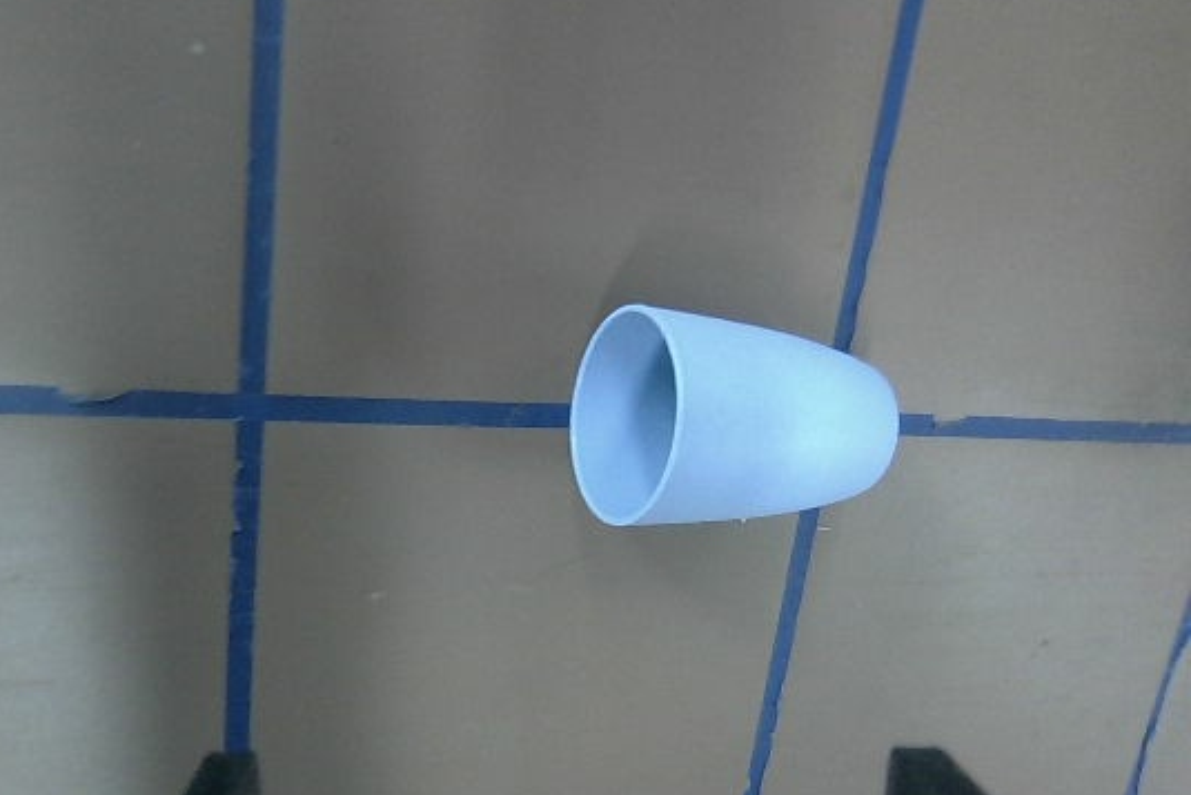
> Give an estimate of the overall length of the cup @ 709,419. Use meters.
0.12m end to end.
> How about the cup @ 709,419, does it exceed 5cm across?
yes
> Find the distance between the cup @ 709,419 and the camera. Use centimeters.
The cup @ 709,419 sits about 34cm away.
